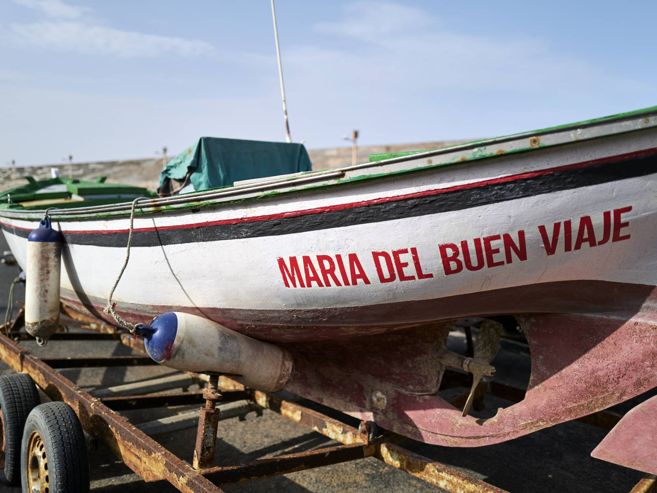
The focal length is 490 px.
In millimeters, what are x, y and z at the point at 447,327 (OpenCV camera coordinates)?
(630, 425, 2589)

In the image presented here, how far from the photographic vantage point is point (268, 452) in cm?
343

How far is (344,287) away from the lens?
86.8 inches

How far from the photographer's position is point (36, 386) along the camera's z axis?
3.51m

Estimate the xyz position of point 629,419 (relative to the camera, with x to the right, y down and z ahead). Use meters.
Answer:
(1.18, 0.68, 1.91)

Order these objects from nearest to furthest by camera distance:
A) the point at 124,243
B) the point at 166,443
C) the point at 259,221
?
1. the point at 259,221
2. the point at 124,243
3. the point at 166,443

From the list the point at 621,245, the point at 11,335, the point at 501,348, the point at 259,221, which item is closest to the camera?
the point at 621,245

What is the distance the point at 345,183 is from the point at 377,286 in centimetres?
47

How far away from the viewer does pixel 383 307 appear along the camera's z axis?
2225 millimetres

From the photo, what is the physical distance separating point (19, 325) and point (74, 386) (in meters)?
2.17

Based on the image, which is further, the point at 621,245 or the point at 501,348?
the point at 501,348

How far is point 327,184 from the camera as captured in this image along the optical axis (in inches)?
80.5

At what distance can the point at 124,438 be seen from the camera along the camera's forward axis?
8.18ft

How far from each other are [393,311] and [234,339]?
908 mm

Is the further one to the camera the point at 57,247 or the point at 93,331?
the point at 93,331

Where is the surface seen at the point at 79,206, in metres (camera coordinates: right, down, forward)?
(-2.51, -0.40, 5.07)

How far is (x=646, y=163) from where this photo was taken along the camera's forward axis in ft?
5.70

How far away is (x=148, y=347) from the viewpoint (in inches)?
95.9

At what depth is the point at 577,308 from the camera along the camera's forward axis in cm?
213

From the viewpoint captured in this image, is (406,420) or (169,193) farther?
(169,193)

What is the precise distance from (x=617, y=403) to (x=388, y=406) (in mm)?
1116

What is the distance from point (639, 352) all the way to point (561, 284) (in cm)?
40

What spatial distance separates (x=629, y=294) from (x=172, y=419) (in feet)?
8.75
